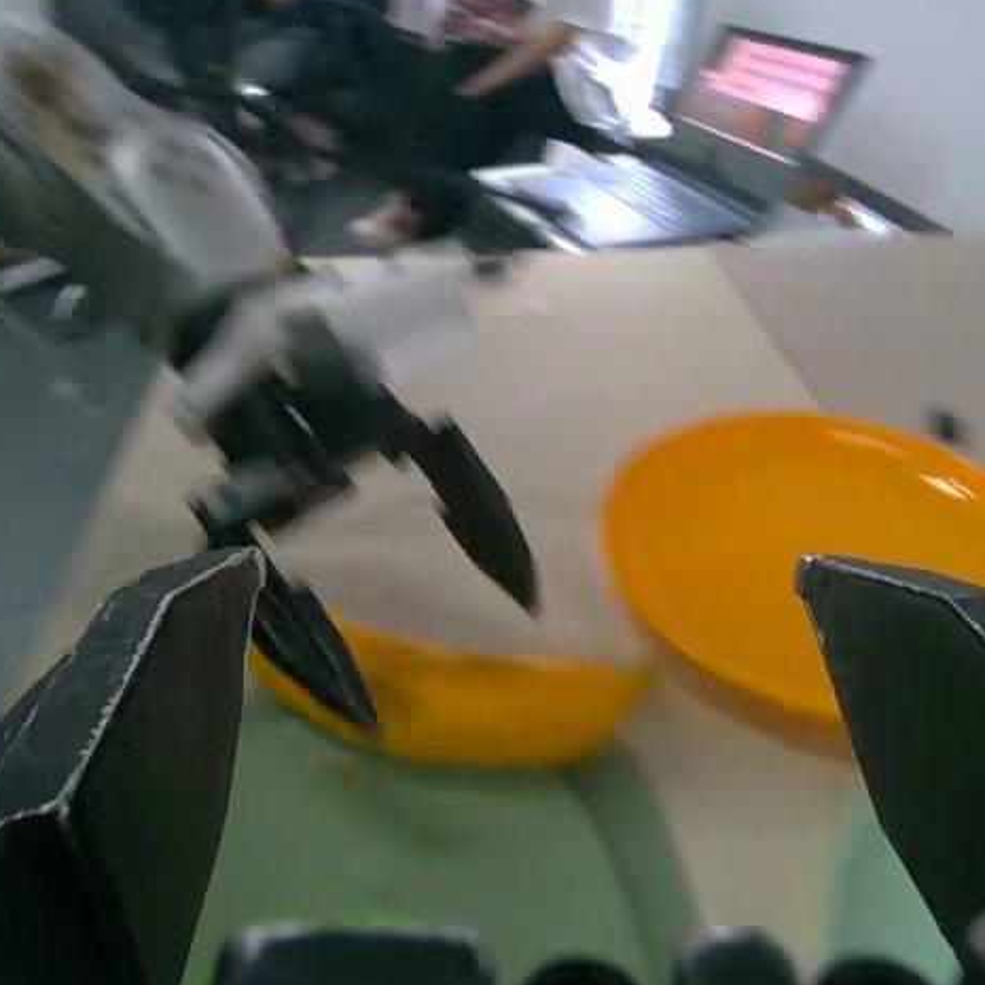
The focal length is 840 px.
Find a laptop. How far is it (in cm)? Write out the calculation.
Location: (767, 94)
Edges: (580, 242), (848, 52)
Apparent size = √((848 - 580)² + (242 - 52)²) = 329 px
True size ≈ 39.3 cm
Depth = focal length · true size / apparent size = 840 · 39.3 / 329 = 100.3 cm
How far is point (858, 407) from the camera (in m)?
0.487
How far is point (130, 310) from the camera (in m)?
0.290
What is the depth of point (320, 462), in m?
0.257
